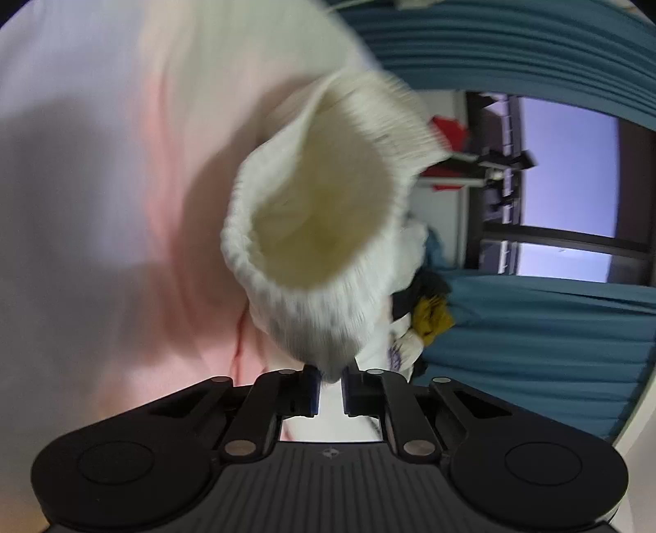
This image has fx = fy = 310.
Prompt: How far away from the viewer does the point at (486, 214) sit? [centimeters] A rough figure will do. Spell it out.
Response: One hundred seventy-three centimetres.

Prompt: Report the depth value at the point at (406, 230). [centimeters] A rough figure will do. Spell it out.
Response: One hundred thirty centimetres.

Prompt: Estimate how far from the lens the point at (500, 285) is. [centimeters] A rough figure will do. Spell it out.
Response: One hundred fifty-one centimetres.

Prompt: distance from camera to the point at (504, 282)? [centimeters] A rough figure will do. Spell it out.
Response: One hundred forty-nine centimetres.

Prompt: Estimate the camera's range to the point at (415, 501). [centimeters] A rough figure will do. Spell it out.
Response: Four centimetres.

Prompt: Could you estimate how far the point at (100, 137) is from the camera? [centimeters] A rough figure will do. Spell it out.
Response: Eleven centimetres.

